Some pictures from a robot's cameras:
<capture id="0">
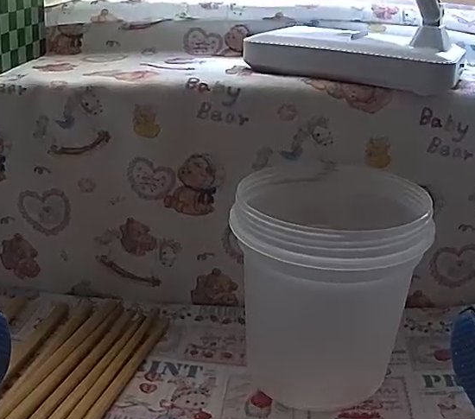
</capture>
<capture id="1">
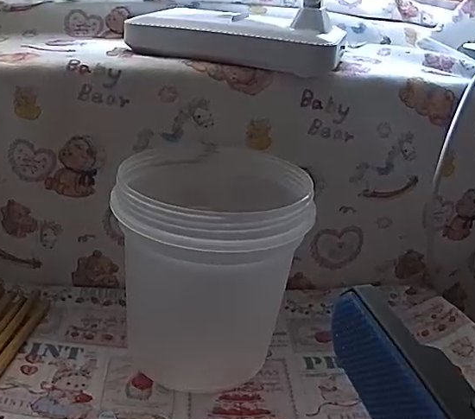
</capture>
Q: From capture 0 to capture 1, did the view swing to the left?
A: no
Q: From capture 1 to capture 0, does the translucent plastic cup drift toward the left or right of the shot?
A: right
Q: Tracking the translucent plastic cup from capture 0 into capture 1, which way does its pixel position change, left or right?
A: left
